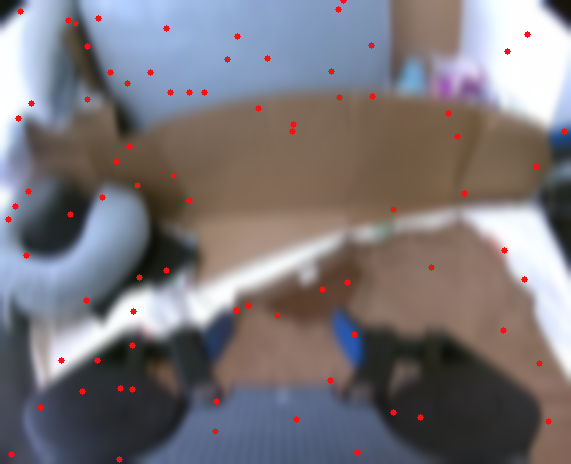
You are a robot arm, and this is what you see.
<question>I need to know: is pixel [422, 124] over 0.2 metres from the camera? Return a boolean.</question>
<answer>True</answer>
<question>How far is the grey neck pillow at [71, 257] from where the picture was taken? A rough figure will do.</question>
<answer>0.27 metres.</answer>
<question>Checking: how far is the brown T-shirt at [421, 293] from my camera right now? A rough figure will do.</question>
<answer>0.33 metres.</answer>
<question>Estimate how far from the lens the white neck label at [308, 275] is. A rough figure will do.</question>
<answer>0.37 metres.</answer>
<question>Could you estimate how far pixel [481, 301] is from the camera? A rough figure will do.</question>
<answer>0.30 metres.</answer>
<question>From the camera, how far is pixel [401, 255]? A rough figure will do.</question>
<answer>0.37 metres.</answer>
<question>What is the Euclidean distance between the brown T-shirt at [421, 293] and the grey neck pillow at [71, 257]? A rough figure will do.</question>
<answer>0.48 metres.</answer>
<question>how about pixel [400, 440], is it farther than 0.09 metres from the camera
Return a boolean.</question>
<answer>False</answer>
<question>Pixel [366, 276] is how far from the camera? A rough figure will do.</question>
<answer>0.36 metres.</answer>
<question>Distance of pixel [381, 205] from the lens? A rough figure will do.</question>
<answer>0.44 metres.</answer>
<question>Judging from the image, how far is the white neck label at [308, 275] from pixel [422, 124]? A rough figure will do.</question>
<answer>0.28 metres.</answer>
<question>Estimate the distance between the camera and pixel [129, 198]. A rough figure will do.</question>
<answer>0.36 metres.</answer>
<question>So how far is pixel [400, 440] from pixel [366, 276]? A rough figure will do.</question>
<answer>0.33 metres.</answer>
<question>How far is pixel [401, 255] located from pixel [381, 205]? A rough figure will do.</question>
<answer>0.12 metres.</answer>
